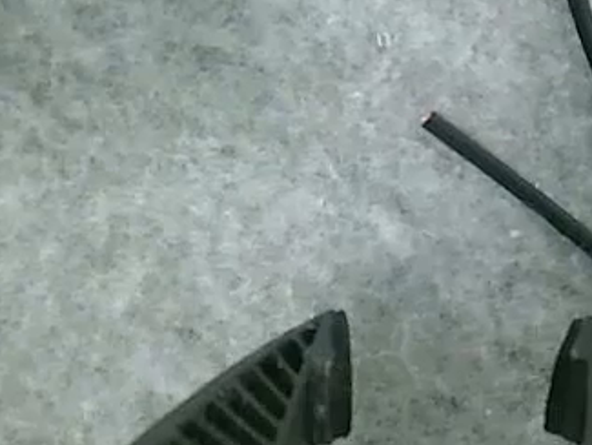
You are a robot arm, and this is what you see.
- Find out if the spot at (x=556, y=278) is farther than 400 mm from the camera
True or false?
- False.
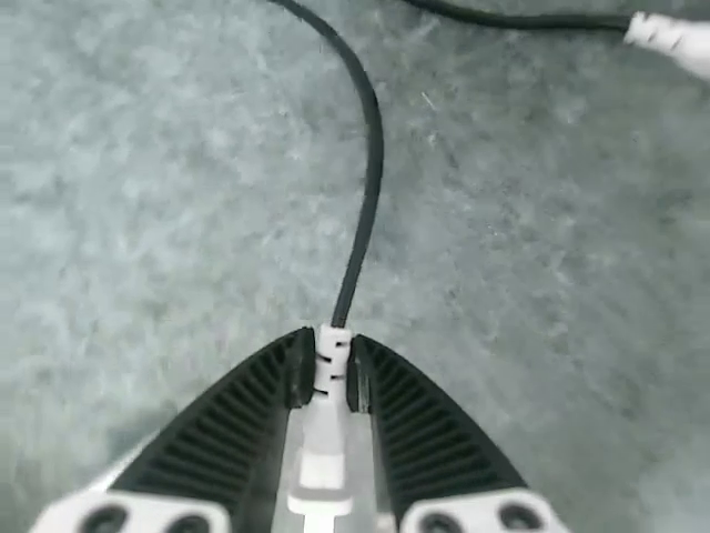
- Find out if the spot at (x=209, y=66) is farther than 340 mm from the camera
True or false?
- False.
